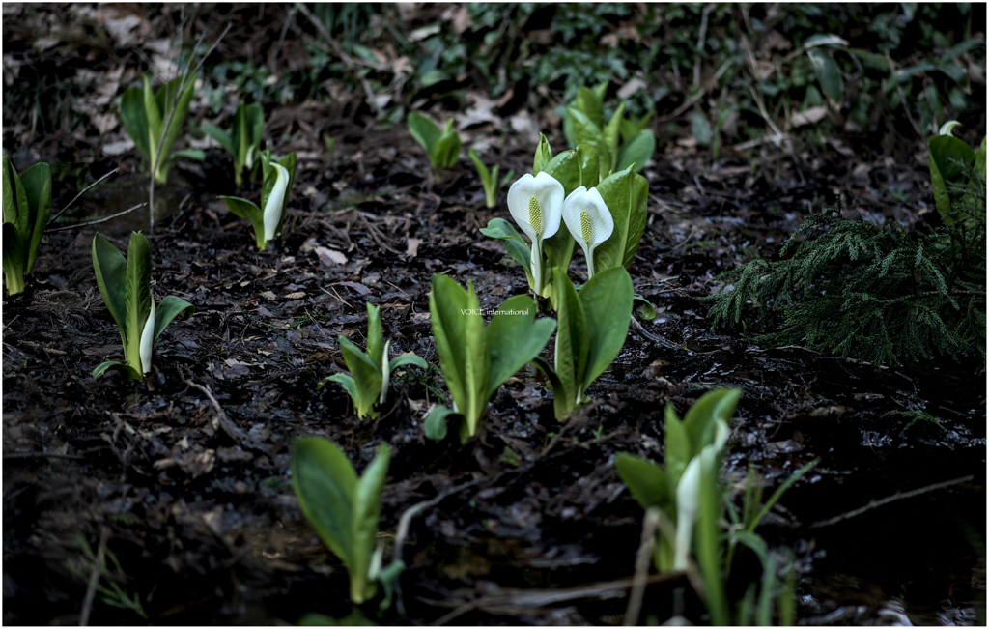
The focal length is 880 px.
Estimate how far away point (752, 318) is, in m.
1.77
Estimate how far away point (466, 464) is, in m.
1.27
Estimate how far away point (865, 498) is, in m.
1.27
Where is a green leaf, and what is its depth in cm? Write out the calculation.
Position in the image: (461, 346)
Edge pixels: (447, 277), (475, 431)
Size in the image = √((475 - 447)² + (431 - 277)²) = 157 px
Actual size ≈ 22.2 cm
Depth = focal length · actual size / size in the image = 880 · 22.2 / 157 = 124.4 cm
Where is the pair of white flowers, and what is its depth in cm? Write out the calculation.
Position in the image: (549, 213)
Edge pixels: (508, 193), (607, 240)
Size in the image = √((607 - 508)² + (240 - 193)²) = 110 px
Actual size ≈ 18.5 cm
Depth = focal length · actual size / size in the image = 880 · 18.5 / 110 = 148.0 cm
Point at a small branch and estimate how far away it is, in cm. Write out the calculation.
Position in the image: (888, 501)
Edge pixels: (808, 528), (973, 475)
Size in the image = √((973 - 808)² + (528 - 475)²) = 173 px
Actual size ≈ 21.7 cm
Depth = focal length · actual size / size in the image = 880 · 21.7 / 173 = 110.4 cm
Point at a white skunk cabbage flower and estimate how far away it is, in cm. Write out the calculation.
Position in the image: (693, 495)
Edge pixels: (673, 568), (717, 419)
Size in the image = √((717 - 673)² + (568 - 419)²) = 155 px
Actual size ≈ 17.6 cm
Depth = focal length · actual size / size in the image = 880 · 17.6 / 155 = 99.9 cm
